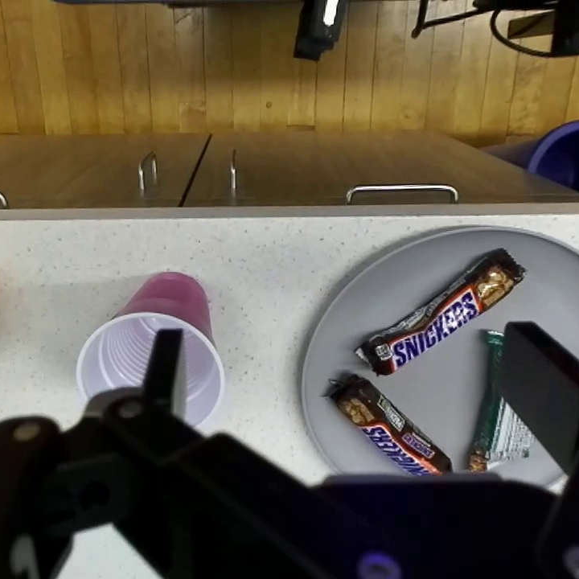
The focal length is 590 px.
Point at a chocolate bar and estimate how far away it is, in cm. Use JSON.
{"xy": [490, 278], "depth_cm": 43.2}
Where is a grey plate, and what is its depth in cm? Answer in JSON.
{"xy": [565, 296], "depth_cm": 45.9}
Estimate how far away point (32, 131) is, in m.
1.28
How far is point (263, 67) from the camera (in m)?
1.23
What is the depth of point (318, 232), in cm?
45.0
